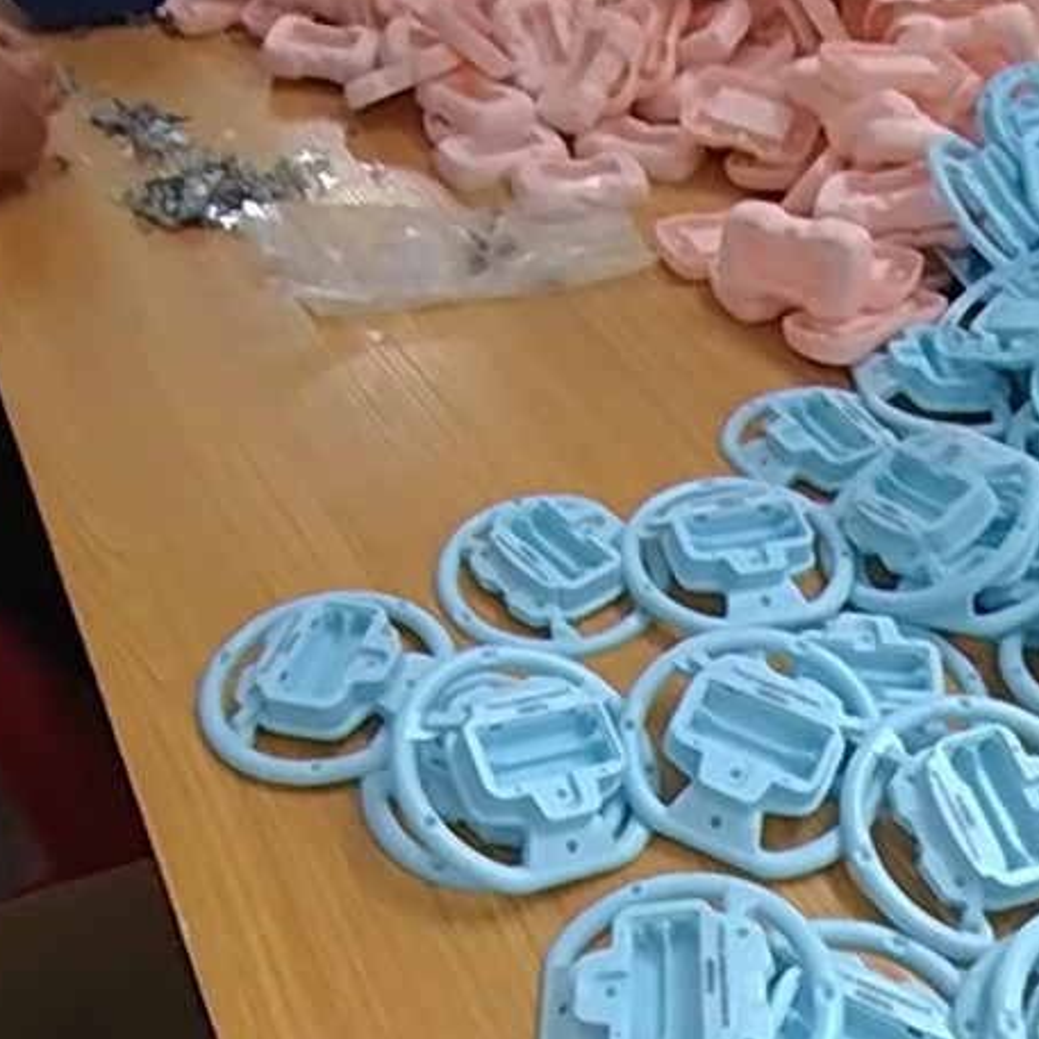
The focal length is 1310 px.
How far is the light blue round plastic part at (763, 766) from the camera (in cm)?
51.3
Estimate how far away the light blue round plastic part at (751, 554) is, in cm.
59.4
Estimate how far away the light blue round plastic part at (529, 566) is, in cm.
59.2
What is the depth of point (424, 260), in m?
0.794
